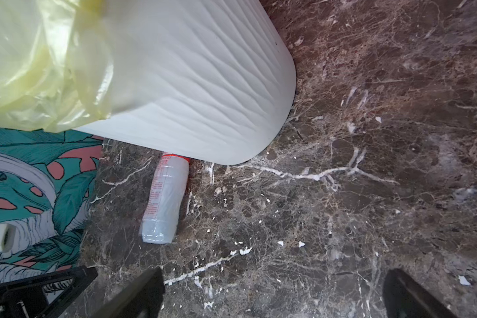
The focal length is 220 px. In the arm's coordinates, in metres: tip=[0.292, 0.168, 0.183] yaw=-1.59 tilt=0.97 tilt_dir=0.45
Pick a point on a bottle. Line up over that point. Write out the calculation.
Bottle: pixel (165, 202)
Spot straight below the gripper: (363, 260)
Gap right in the picture: about -0.273 m
Gap up in the picture: about 0.068 m
Picture right, in the arm's axes = (cos(yaw), sin(yaw)) = (cos(-1.59), sin(-1.59)) = (-0.019, -1.000)
Picture up, in the arm's axes = (-sin(yaw), cos(yaw)) = (1.000, -0.019)
Move = gap right * picture right + gap up * picture up = -0.273 * (-0.019, -1.000) + 0.068 * (1.000, -0.019) = (0.073, 0.272) m
New position = tip + move = (0.292, 0.168) + (0.073, 0.272) = (0.365, 0.440) m
Length of the move = sqrt(0.073^2 + 0.272^2) = 0.282 m
Lined up to begin with (within 0.02 m)? 0.282 >= 0.02, so no
